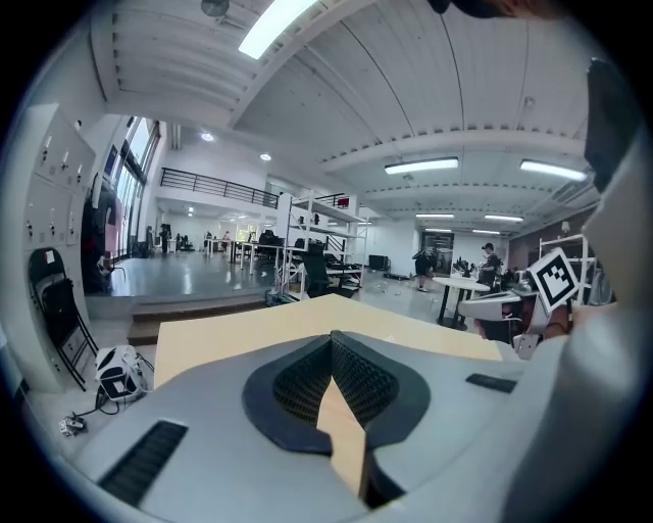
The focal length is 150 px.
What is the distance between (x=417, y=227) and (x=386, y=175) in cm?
279.9

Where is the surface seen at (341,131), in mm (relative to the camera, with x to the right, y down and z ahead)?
(204, -1887, 1854)

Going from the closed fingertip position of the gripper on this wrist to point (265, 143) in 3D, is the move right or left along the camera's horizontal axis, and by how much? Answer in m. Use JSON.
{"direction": "left", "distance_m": 0.958}

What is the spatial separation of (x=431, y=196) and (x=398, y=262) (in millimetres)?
2403

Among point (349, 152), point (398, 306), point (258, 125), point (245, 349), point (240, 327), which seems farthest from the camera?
point (398, 306)

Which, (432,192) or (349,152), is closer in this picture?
(349,152)

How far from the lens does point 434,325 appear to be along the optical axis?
2.151ft

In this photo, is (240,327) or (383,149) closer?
(240,327)

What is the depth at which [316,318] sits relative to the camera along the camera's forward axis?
69.1 cm

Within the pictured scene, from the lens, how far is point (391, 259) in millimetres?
5239

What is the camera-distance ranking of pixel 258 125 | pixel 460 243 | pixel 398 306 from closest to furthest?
pixel 258 125
pixel 398 306
pixel 460 243

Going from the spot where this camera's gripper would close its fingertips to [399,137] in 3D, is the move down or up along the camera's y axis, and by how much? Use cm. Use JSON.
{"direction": "up", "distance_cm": 185.2}

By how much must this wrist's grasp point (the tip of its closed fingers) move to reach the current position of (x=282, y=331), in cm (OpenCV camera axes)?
(-17.8, 21.4, 42.9)

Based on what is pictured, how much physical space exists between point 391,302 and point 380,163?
2883 mm

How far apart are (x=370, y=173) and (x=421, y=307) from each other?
310.6 cm

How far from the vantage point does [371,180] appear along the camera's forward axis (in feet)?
11.02

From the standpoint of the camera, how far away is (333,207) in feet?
8.74

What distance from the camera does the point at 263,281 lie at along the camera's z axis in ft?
9.02

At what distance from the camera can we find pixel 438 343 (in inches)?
19.48

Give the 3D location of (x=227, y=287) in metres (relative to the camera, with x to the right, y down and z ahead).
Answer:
(-1.570, 0.421, 2.151)

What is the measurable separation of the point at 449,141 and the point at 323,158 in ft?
7.00

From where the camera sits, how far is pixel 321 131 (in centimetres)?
189.0

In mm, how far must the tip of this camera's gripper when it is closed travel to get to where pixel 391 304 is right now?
3372

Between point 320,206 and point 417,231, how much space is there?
13.253ft

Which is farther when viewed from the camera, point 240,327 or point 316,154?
point 316,154

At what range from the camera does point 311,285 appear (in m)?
1.93

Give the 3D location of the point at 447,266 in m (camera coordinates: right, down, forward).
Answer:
(4.446, 0.199, 4.870)
